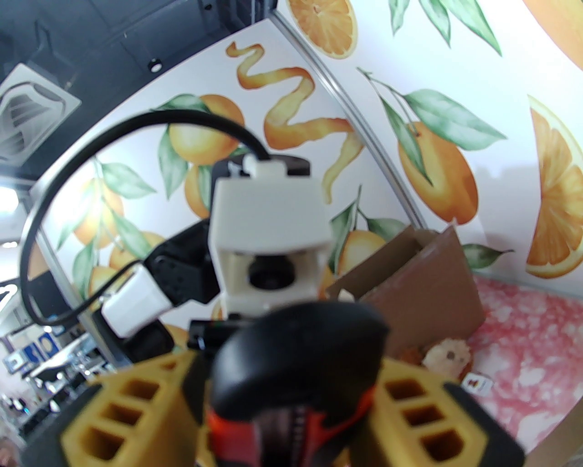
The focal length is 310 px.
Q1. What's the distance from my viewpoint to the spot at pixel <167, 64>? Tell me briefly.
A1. About 329.2 cm.

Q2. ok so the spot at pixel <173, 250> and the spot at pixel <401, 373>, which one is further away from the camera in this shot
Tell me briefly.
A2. The spot at pixel <173, 250> lies farther out.

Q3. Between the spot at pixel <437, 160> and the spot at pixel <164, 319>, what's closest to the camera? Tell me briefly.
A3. That would be the spot at pixel <437, 160>.

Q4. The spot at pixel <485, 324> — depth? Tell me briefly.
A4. About 45.0 cm.

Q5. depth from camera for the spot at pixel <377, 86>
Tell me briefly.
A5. It's about 64.0 cm away.

